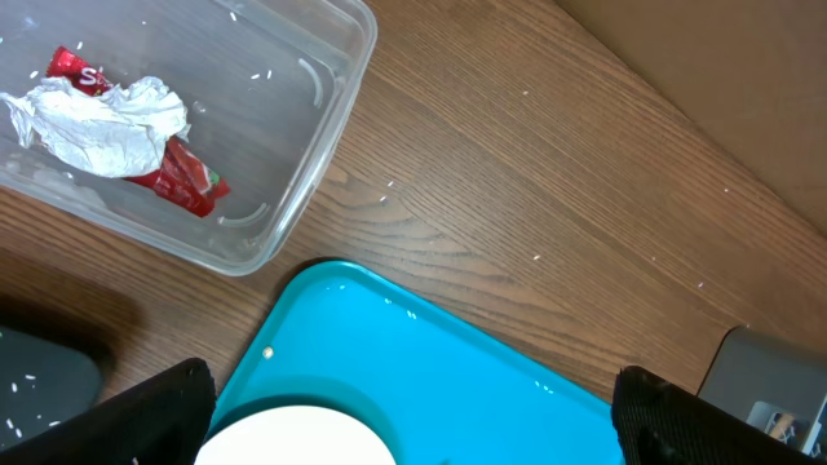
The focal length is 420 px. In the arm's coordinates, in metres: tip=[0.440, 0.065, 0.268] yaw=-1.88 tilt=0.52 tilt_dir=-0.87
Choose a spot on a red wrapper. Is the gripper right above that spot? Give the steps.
Red wrapper: pixel (185, 182)
Going straight down, the gripper lands at: (321, 268)
Error right in the image ≈ -0.097 m
Error up in the image ≈ 0.066 m
Image right, in the arm's axes = (cos(yaw), sin(yaw)) = (cos(-1.88), sin(-1.88)) = (-0.304, -0.953)
Image up, in the arm's axes = (-sin(yaw), cos(yaw)) = (0.953, -0.304)
Move = error right · image right + error up · image up = -0.097 · (-0.304, -0.953) + 0.066 · (0.953, -0.304) = (0.092, 0.072) m
Goal = tip + move = (0.440, 0.065) + (0.092, 0.072) = (0.532, 0.137) m
Distance to move = √(0.092² + 0.072²) = 0.117 m
Lined up (within 0.02 m)? 0.117 ≥ 0.02, so no
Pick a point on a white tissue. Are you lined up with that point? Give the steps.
White tissue: pixel (107, 131)
Going straight down, the gripper lands at: (321, 268)
Error right in the image ≈ -0.138 m
Error up in the image ≈ 0.096 m
Image right, in the arm's axes = (cos(yaw), sin(yaw)) = (cos(-1.88), sin(-1.88)) = (-0.304, -0.953)
Image up, in the arm's axes = (-sin(yaw), cos(yaw)) = (0.953, -0.304)
Move = error right · image right + error up · image up = -0.138 · (-0.304, -0.953) + 0.096 · (0.953, -0.304) = (0.133, 0.102) m
Goal = tip + move = (0.440, 0.065) + (0.133, 0.102) = (0.573, 0.167) m
Distance to move = √(0.133² + 0.102²) = 0.168 m
Lined up (within 0.02 m)? 0.168 ≥ 0.02, so no
